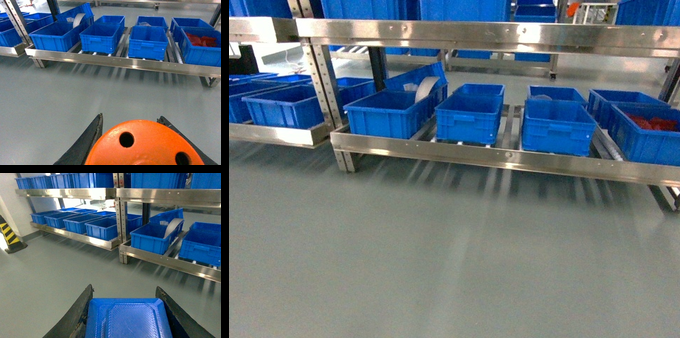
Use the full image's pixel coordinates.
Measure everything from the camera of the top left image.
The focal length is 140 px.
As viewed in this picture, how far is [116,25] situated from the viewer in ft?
5.069

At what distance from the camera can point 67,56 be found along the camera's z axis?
131.4 cm

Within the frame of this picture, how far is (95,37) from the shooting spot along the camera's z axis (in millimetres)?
1230

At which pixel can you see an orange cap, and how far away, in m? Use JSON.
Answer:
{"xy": [143, 144], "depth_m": 0.065}

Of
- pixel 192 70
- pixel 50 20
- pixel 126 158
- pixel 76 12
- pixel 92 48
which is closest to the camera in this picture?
pixel 126 158

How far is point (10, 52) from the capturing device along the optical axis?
1.449 metres

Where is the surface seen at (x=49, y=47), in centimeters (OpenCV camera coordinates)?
(-60.8, -36.1, 132.2)

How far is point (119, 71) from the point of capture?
5.397ft

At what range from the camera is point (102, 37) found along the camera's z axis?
4.028 ft

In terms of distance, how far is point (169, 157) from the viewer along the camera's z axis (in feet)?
0.236

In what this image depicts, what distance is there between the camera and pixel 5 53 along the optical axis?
1.465m

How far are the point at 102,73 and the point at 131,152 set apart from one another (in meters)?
1.582

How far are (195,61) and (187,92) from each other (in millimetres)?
374

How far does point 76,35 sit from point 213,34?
140.4cm

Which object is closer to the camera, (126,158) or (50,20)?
(126,158)

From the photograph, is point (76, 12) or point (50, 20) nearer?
point (76, 12)

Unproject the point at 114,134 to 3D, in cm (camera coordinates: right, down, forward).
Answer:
(0.1, 2.5, 6.9)

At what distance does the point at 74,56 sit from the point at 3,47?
0.788 metres
